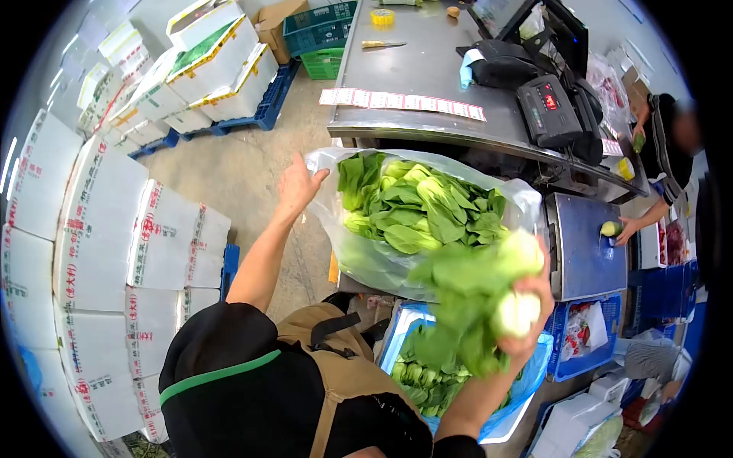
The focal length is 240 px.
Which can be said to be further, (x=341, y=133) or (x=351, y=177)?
(x=341, y=133)

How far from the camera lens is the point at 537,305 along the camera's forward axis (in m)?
0.188

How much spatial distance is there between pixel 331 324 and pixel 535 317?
1.318 ft

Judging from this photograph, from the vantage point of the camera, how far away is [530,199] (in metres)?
0.280

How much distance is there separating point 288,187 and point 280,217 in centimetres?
6.0

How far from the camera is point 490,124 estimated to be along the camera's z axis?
1.920 ft

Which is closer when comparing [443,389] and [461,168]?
[461,168]

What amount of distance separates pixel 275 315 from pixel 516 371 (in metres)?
1.425

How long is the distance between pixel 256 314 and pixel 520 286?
1.062 ft

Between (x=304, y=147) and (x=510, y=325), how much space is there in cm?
164.6

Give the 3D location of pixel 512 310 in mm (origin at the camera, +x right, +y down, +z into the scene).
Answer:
(161, 81, 193)

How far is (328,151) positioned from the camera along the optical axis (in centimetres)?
48.9

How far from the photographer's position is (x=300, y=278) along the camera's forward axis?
139.4 centimetres

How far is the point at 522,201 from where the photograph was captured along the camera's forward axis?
28.5 cm

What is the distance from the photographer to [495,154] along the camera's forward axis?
1.115 metres

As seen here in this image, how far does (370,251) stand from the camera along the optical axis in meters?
0.500

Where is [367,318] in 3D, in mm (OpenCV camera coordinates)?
(59, 493, 1273)

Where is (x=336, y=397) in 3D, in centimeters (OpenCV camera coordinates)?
(-1.8, 15.1, 17.4)

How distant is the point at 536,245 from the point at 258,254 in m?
0.394

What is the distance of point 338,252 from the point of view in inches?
22.33
